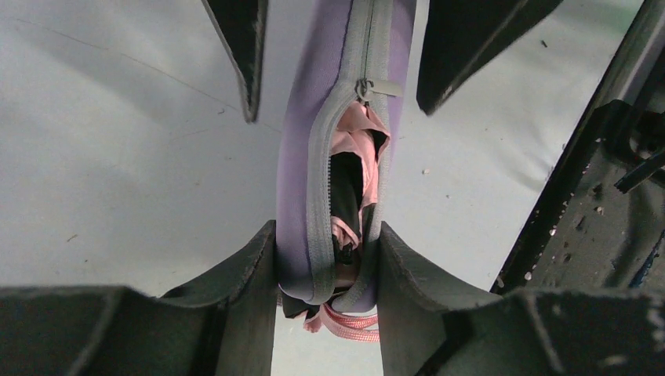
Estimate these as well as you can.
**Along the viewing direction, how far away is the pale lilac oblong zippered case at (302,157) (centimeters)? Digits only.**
11.4

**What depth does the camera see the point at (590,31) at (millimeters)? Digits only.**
226

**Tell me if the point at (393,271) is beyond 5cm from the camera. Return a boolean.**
True

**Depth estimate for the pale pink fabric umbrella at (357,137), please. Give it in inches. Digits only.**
4.6

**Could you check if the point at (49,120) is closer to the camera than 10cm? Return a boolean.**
False

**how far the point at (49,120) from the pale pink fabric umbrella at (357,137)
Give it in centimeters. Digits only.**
22.0

